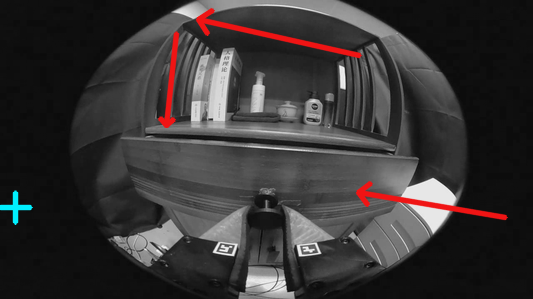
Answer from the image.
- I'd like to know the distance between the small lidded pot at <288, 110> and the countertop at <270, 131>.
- ~0.270 meters
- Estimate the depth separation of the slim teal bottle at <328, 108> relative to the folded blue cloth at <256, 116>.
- ~0.057 meters
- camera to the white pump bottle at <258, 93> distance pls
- ~0.398 meters
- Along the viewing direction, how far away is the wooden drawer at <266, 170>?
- ~0.140 meters
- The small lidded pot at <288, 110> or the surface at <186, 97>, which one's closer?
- the surface at <186, 97>
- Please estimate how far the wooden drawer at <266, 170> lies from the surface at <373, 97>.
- ~0.351 meters
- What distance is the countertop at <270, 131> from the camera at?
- ~0.193 meters
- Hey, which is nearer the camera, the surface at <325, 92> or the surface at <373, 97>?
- the surface at <373, 97>
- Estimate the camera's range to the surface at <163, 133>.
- ~0.193 meters
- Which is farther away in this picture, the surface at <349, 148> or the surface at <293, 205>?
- the surface at <349, 148>
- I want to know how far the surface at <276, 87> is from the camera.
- ~0.482 meters
